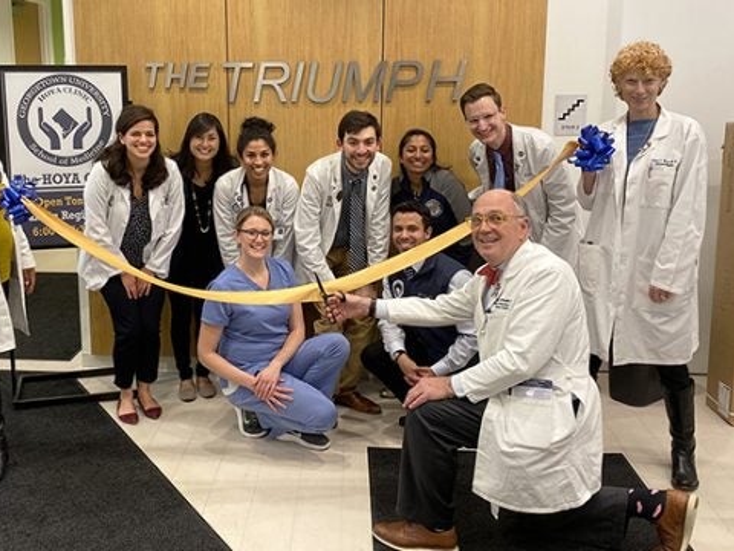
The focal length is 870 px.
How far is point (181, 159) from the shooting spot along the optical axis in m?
4.27

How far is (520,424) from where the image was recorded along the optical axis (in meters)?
2.65

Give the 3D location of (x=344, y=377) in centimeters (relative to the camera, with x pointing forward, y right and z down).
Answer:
(429, -11, 50)

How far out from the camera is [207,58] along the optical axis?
175 inches

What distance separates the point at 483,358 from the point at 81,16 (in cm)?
292

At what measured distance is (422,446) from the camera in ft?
9.19

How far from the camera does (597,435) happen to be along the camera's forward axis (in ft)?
8.99

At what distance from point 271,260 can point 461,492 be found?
129cm

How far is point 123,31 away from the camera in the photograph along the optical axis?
174 inches

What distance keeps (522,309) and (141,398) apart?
2.17 metres

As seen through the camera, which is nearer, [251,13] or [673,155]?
[673,155]

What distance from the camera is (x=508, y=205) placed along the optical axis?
8.87 feet

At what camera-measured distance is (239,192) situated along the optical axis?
4.07m

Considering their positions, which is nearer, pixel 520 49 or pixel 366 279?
pixel 366 279

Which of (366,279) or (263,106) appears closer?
(366,279)

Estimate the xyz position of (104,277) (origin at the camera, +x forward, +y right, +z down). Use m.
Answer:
(3.92, -1.20, 0.01)

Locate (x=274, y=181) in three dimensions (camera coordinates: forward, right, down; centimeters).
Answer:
(413, -44, -45)

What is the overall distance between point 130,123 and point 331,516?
1904 millimetres

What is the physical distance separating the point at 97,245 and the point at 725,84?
323 cm

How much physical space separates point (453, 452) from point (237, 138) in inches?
89.9

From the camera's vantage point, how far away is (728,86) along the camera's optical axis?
455 centimetres
